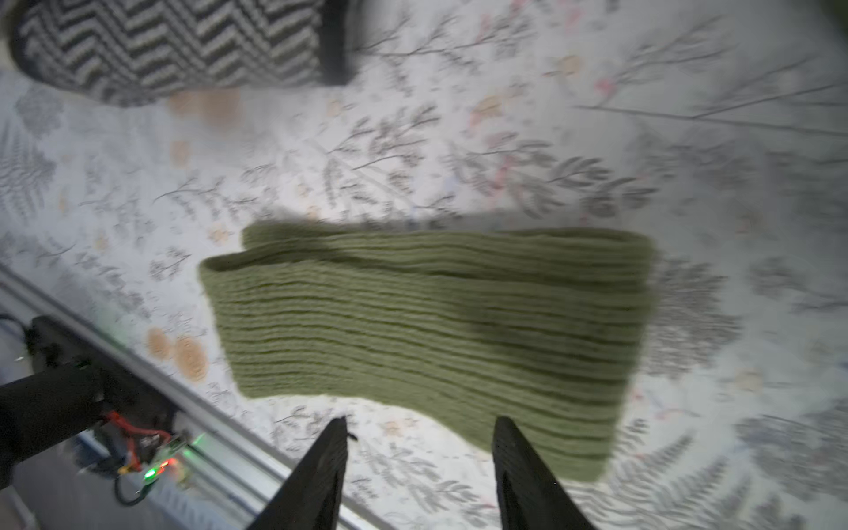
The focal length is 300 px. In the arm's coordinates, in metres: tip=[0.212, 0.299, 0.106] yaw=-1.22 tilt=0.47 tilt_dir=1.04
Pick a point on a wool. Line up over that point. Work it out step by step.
Wool: pixel (466, 328)
Going straight down, the gripper lands at: (458, 357)
Gap right in the image ≈ 0.004 m
Gap up in the image ≈ 0.013 m
Image right, in the arm's axes = (cos(yaw), sin(yaw)) = (cos(-1.22), sin(-1.22)) = (0.344, -0.939)
Image up, in the arm's axes = (-sin(yaw), cos(yaw)) = (0.939, 0.344)
Move = gap right × image right + gap up × image up = 0.004 × (0.344, -0.939) + 0.013 × (0.939, 0.344) = (0.014, 0.001) m
Goal = tip + move = (0.212, 0.299) + (0.014, 0.001) = (0.226, 0.300) m
Distance to move = √(0.014² + 0.001²) = 0.014 m
Lined up already (within 0.02 m)? 0.014 < 0.02, so yes
